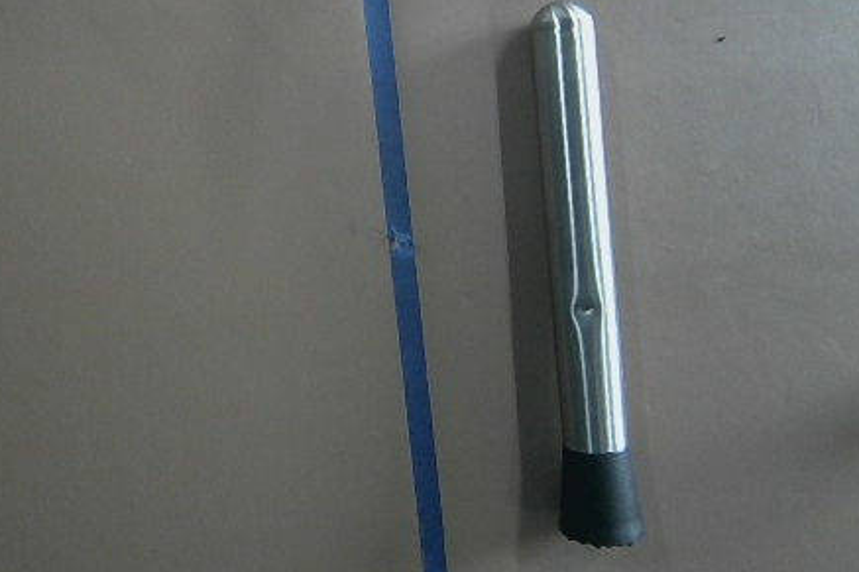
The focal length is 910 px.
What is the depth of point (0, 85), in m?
0.359
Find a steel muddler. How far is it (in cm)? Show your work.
Position in the image: (580, 297)
Opposite edges: (551, 5), (603, 547)
Apparent span = sqrt((603 - 551)^2 + (547 - 5)^2) = 544 px
Real span: about 20.9 cm
Distance = focal length * real span / apparent span = 910 * 20.9 / 544 = 35.0 cm
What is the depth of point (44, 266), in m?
0.361
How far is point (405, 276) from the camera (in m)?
0.365
